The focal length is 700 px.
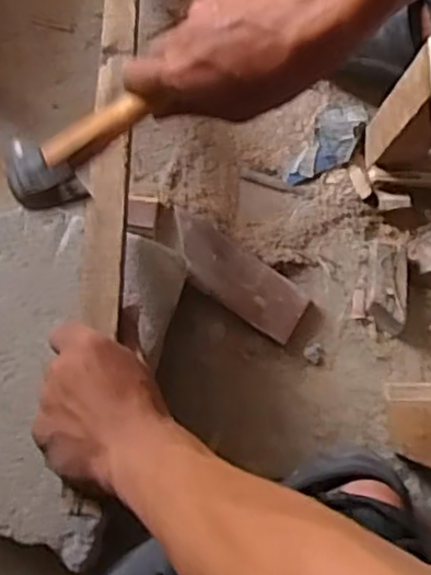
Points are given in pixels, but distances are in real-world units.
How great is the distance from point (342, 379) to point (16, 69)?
435 millimetres

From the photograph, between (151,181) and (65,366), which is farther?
(151,181)

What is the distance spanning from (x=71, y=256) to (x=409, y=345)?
1.028 feet

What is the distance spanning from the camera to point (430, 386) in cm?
63.3

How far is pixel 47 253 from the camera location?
0.585 metres

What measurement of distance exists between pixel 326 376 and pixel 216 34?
1.171 ft

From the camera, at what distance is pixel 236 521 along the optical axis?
0.312 meters

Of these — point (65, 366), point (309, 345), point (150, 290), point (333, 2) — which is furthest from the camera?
point (309, 345)

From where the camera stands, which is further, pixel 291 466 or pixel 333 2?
pixel 291 466

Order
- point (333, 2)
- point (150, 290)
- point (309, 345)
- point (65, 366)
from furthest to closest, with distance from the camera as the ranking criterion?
point (309, 345) > point (150, 290) > point (65, 366) > point (333, 2)

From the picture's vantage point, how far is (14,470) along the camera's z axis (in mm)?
566

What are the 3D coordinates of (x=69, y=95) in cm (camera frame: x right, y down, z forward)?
(-14.6, -19.2, 67.6)

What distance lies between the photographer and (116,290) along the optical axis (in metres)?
0.527

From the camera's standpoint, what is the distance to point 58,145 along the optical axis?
0.430 metres

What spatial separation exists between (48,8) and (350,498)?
53.8 cm

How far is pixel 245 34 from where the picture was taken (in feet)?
1.272

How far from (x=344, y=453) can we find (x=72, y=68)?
1.437ft

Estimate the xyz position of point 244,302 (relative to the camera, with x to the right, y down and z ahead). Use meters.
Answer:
(0.026, 0.011, 0.642)

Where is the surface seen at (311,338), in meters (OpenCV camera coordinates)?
(0.086, 0.043, 0.654)

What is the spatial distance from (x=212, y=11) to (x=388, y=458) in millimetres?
418

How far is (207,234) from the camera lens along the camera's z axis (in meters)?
0.654

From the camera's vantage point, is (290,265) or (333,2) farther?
(290,265)

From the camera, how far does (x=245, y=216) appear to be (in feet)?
2.191
